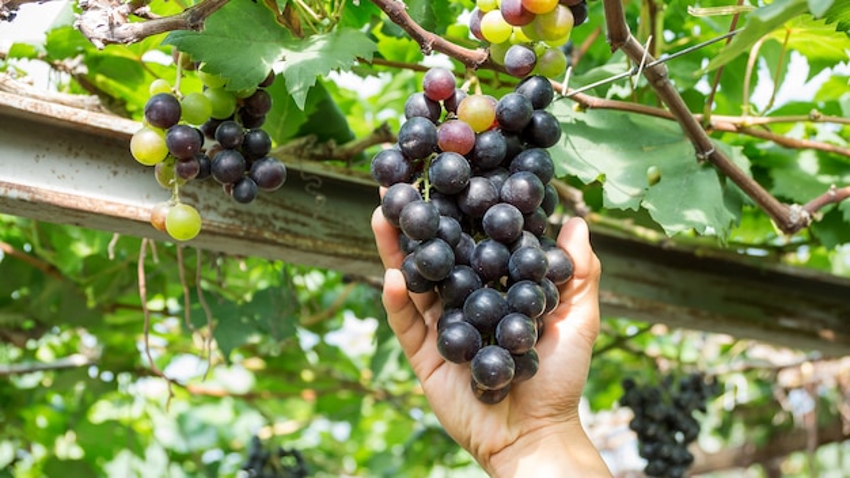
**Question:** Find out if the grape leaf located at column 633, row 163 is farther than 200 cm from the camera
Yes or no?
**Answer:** no

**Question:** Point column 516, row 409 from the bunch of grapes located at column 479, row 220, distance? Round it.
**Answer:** 11 cm

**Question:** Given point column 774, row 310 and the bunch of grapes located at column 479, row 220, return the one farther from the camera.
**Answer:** point column 774, row 310

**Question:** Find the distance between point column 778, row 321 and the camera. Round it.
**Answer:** 104 cm

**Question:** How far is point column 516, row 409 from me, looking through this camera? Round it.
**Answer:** 74 cm

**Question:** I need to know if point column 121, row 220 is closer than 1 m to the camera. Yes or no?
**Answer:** yes

